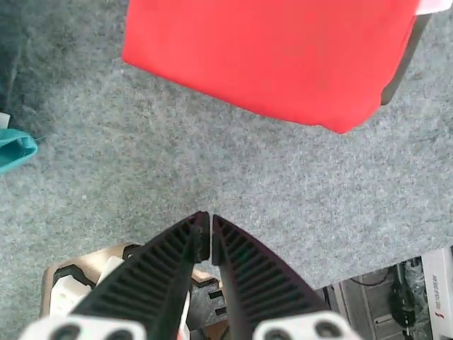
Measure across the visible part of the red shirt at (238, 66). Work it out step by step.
Actual span ~ 16.0 cm
Edge pixels: (135, 66), (407, 66)
Apparent span = 407 - 135 = 272 px
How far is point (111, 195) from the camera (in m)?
0.23
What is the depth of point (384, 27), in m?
0.17
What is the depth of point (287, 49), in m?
0.17
